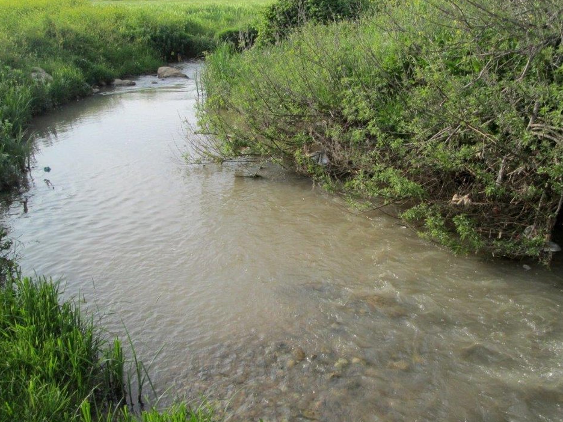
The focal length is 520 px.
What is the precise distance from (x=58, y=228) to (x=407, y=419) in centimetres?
536

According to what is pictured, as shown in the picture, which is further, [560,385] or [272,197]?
[272,197]

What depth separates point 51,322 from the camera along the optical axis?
427 cm

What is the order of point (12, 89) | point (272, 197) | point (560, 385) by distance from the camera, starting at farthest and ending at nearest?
point (12, 89) > point (272, 197) > point (560, 385)

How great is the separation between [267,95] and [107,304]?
4.11 m

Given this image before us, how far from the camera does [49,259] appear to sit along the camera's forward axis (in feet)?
20.6

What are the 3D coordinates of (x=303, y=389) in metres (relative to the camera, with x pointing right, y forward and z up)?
(0.17, 3.97, -1.34)

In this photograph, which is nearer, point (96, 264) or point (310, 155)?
point (96, 264)

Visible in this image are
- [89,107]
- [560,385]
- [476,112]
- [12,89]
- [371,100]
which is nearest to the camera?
[560,385]

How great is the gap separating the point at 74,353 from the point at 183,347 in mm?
953

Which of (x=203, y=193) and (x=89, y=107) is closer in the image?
(x=203, y=193)

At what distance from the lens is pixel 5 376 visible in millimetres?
3765

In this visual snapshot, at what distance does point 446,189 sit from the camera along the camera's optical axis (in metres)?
6.06

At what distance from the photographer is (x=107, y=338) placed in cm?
478

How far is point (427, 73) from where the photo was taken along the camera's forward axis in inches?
225

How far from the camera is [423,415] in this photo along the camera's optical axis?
12.0 ft

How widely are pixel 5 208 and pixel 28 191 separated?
73 cm

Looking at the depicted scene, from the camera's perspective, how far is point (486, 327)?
4.59m

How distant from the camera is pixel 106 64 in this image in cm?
1960

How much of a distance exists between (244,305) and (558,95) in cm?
363

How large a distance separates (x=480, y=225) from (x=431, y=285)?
94 centimetres

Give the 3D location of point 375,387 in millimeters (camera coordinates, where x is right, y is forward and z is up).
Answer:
(709, 3941, -1324)

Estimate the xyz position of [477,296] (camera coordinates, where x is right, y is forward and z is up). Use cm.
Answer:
(193, 506, -84)
